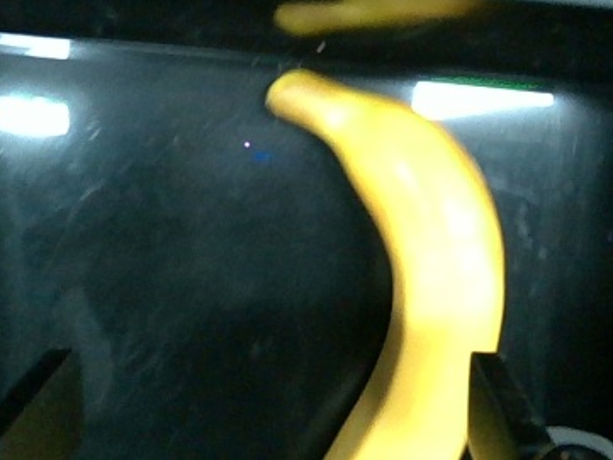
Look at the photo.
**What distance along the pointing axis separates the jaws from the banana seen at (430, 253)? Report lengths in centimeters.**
4.8 cm

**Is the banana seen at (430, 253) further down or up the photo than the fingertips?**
up

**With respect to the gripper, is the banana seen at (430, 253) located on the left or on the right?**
right

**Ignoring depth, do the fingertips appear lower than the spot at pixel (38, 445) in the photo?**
no

